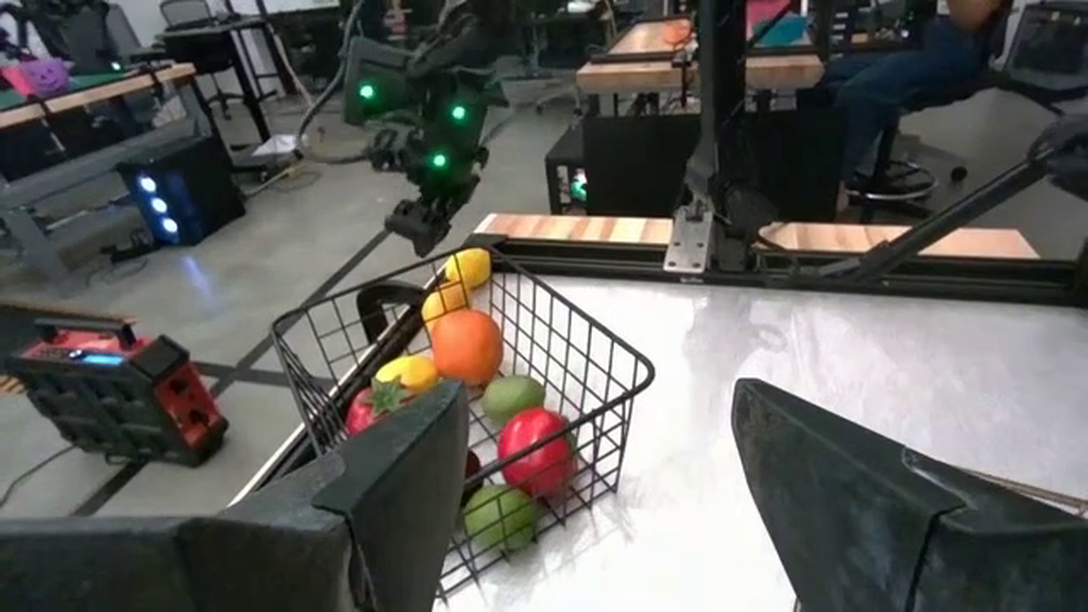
If the round yellow fruit seen at (470, 264) is towed to the right on screen, is it being pulled toward the computer tower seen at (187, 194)? No.
Suppose the computer tower and a cup placed at the exact middle of the image trade positions. Which way does the computer tower travel, right or left? Right.
If you set aside whichever of the computer tower and the round green pebbled fruit seen at (515, 391) is farther from the camera, is the round green pebbled fruit seen at (515, 391) what remains? Yes.
